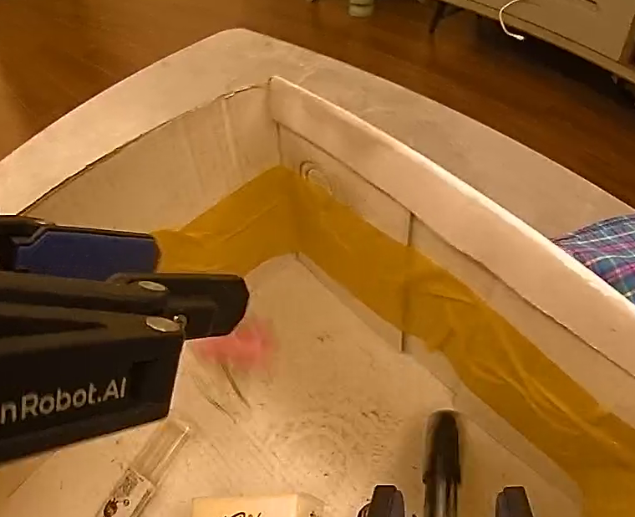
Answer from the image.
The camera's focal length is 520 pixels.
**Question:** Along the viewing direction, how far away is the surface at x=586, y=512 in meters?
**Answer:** Approximately 0.18 metres

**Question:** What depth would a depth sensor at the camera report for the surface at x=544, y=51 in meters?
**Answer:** Approximately 1.51 metres

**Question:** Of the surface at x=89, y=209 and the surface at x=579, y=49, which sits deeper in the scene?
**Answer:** The surface at x=579, y=49

